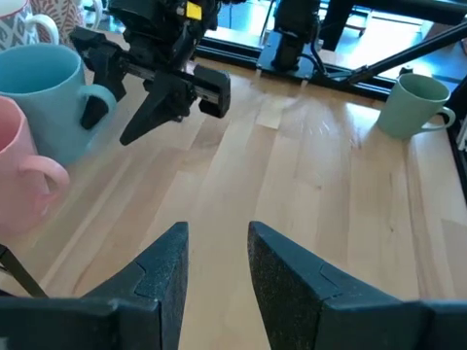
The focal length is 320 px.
**Rotating the image by a half turn, which half holds the light blue mug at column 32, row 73, left or right? Return JSON.**
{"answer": "right"}

**To close the horizontal gap between the light blue mug and the gripper by moving only the gripper, should it be shifted left or right? Return JSON.**
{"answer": "left"}

